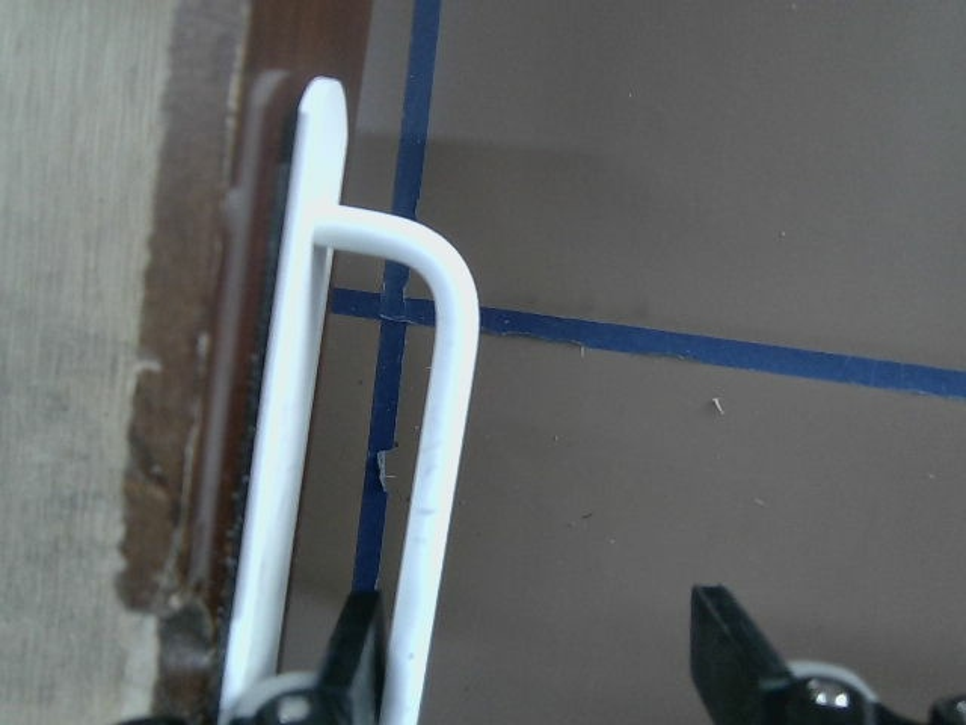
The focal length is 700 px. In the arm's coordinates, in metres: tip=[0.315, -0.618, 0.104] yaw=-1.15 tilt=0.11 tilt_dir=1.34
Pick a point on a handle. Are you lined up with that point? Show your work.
Handle: pixel (320, 227)
Spot straight below the gripper: (544, 502)
Gap right in the image ~ -0.033 m
Gap up in the image ~ 0.084 m
Image right, in the arm's axes = (cos(yaw), sin(yaw)) = (cos(-1.15), sin(-1.15)) = (0.408, -0.913)
Image up, in the arm's axes = (-sin(yaw), cos(yaw)) = (0.913, 0.408)
Move = gap right * image right + gap up * image up = -0.033 * (0.408, -0.913) + 0.084 * (0.913, 0.408) = (0.063, 0.064) m
New position = tip + move = (0.315, -0.618) + (0.063, 0.064) = (0.378, -0.554) m
Length of the move = sqrt(0.063**2 + 0.064**2) = 0.090 m
Lined up (within 0.02 m)? 0.090 >= 0.02, so no
